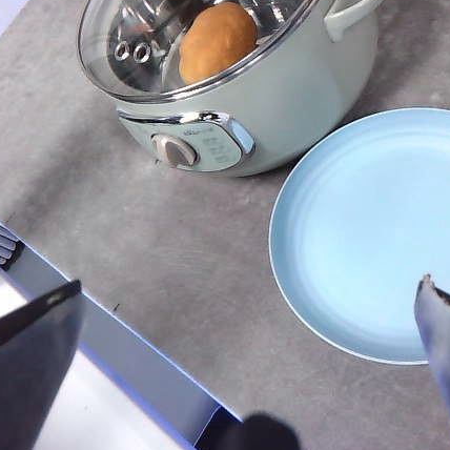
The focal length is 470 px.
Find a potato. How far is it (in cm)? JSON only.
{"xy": [216, 40], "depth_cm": 40.3}
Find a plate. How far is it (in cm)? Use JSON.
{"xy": [412, 230], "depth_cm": 36.2}
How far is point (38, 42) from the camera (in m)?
0.741
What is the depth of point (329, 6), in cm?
33.5
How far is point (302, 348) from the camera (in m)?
0.361
